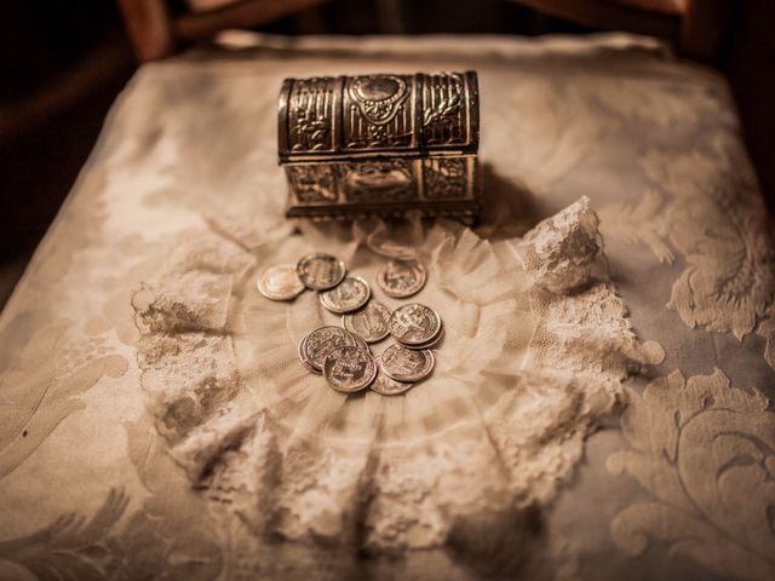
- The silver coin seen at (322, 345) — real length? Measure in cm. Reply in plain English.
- Somewhere around 1.7 cm.
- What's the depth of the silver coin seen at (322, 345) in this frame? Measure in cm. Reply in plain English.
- Close to 32.5 cm.
